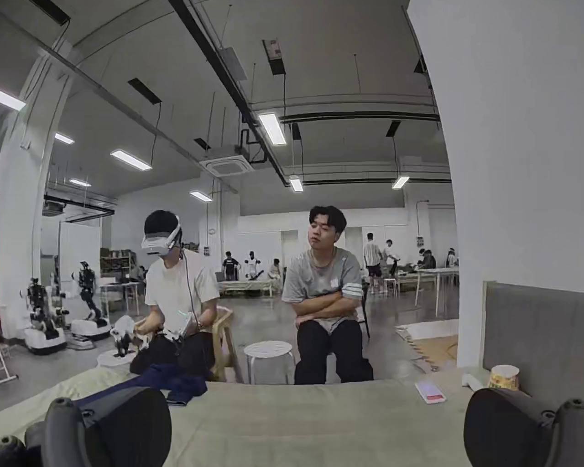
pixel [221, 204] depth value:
9.37 m
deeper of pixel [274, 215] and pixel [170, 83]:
pixel [274, 215]
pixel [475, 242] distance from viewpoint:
1.13 m
